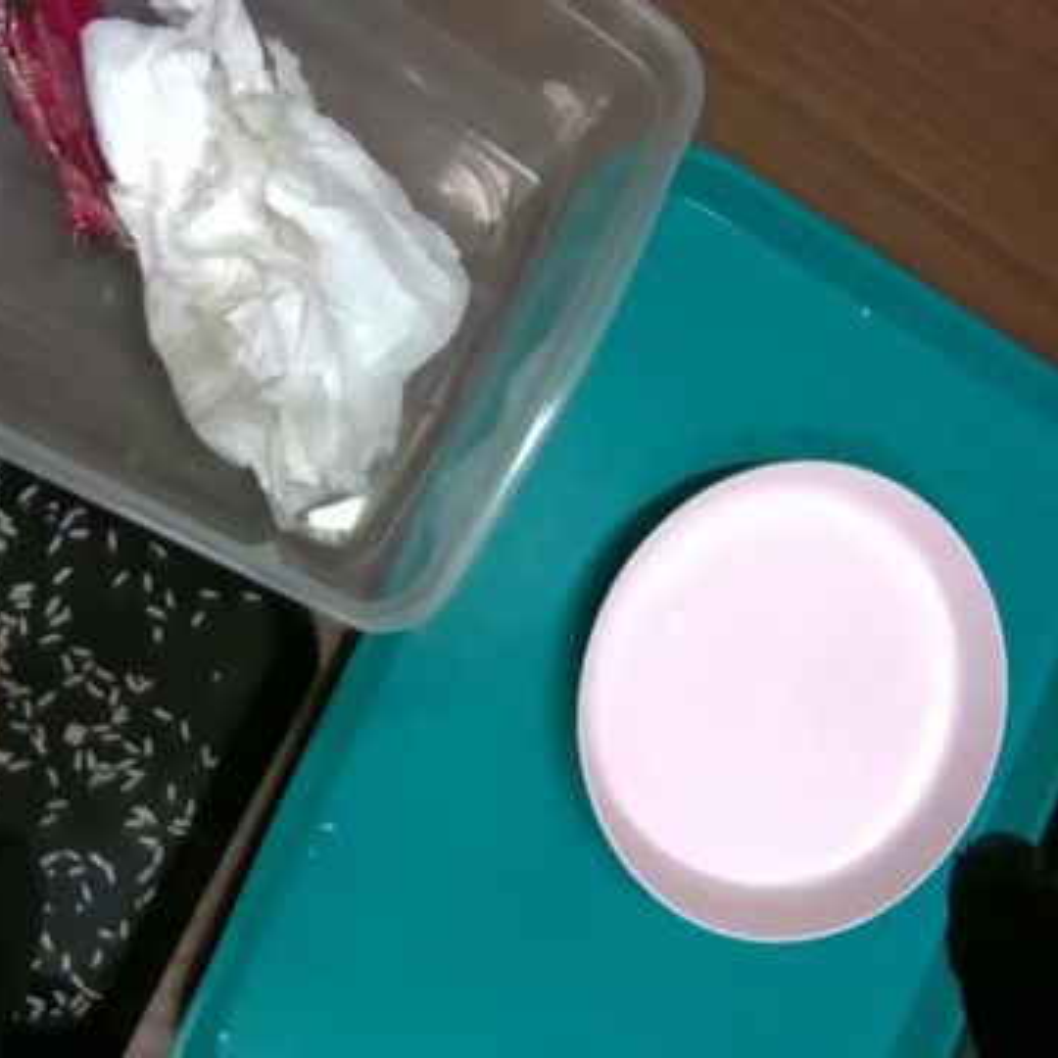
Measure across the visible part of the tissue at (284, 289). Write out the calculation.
True size ≈ 14.2 cm
Opposite edges: (87, 58), (399, 424)
Size in the image = √((399 - 87)² + (424 - 58)²) = 481 px
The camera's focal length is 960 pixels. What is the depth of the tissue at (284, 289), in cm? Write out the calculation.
Depth = focal length × true size / size in the image = 960 × 14.2 / 481 = 28.3 cm
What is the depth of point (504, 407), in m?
0.281
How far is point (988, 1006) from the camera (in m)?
0.088
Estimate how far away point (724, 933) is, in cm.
36.5
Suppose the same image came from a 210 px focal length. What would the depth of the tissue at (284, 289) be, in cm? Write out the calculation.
Depth = focal length × true size / size in the image = 210 × 14.2 / 481 = 6.2 cm
